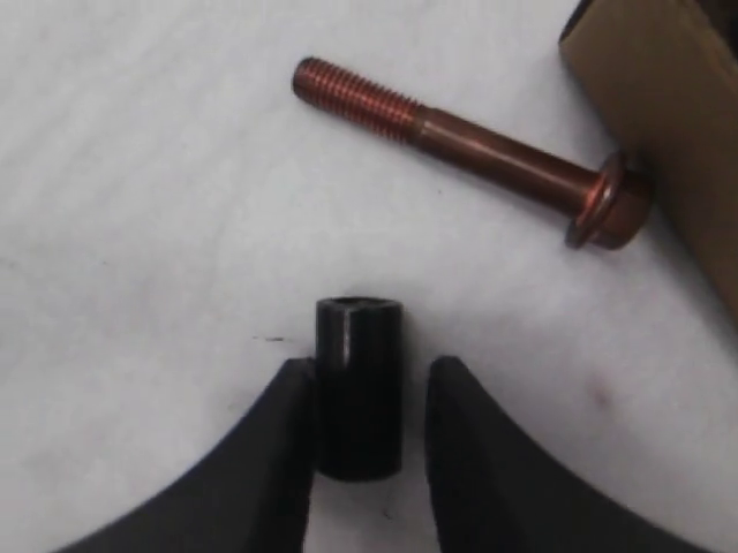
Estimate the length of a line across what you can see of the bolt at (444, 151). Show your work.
Real size ≈ 6.6 cm
Endpoints: (328, 114), (646, 217)
Size in the image = sqrt((646 - 328)^2 + (217 - 114)^2) = 334 px
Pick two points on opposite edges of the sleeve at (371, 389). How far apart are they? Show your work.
Real size ≈ 1.6 cm
Endpoints: (317, 389), (403, 389)
Size in the image = 403 - 317 = 86 px
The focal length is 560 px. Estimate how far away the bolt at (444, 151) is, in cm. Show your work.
Distance from the camera = focal length * real size / size in the image = 560 * 6.6 / 334 = 11.1 cm
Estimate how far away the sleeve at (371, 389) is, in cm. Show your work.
Distance from the camera = focal length * real size / size in the image = 560 * 1.6 / 86 = 10.4 cm
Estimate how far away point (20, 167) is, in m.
0.13
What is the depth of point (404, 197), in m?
0.12
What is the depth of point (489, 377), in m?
0.12
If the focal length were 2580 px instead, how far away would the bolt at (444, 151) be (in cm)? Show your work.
Distance from the camera = focal length * real size / size in the image = 2580 * 6.6 / 334 = 51.0 cm
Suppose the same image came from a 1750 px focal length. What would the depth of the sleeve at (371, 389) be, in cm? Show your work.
Distance from the camera = focal length * real size / size in the image = 1750 * 1.6 / 86 = 32.6 cm
